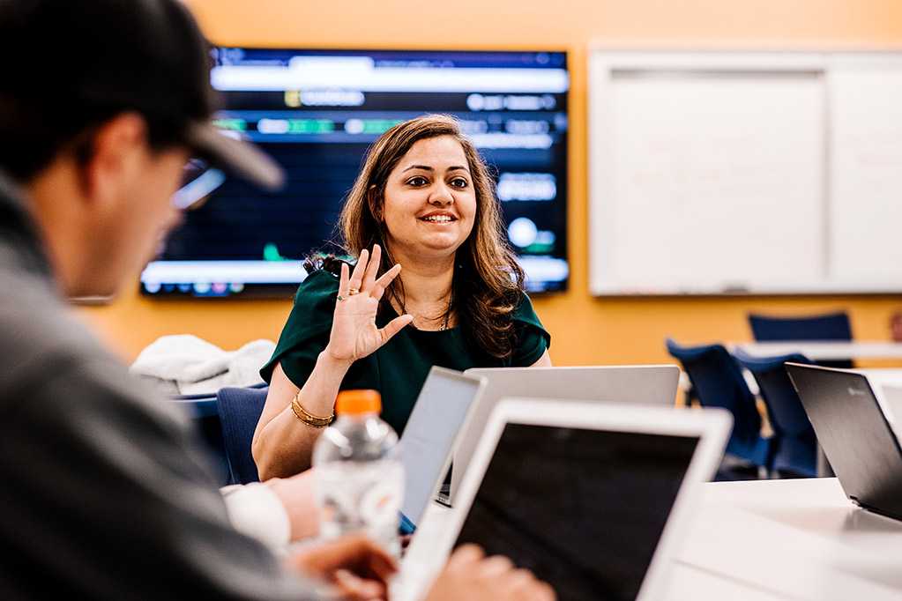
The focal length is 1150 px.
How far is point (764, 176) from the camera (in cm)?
362.3
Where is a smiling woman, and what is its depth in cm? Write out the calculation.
Location: (424, 283)
Endpoints: (264, 478), (483, 164)
Apparent size = √((483 − 264)² + (478 − 164)²) = 383 px
Actual size ≈ 64.0 cm
Depth = focal length × actual size / apparent size = 1150 × 64.0 / 383 = 192.2 cm
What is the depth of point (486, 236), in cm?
202.8
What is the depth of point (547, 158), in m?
3.519
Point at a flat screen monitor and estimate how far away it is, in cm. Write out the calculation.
Location: (336, 145)
Endpoints: (141, 275), (566, 109)
Apparent size = √((566 − 141)² + (275 − 109)²) = 456 px
Actual size ≈ 137.0 cm
Depth = focal length × actual size / apparent size = 1150 × 137.0 / 456 = 345.5 cm
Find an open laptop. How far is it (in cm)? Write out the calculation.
Location: (557, 389)
Endpoints: (462, 426), (674, 365)
Apparent size = √((674 − 462)² + (426 − 365)²) = 221 px
Actual size ≈ 29.4 cm
Depth = focal length × actual size / apparent size = 1150 × 29.4 / 221 = 153.0 cm
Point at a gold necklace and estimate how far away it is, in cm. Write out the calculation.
Location: (405, 313)
Endpoints: (391, 296), (450, 316)
Apparent size = √((450 − 391)² + (316 − 296)²) = 62 px
Actual size ≈ 10.4 cm
Depth = focal length × actual size / apparent size = 1150 × 10.4 / 62 = 192.9 cm
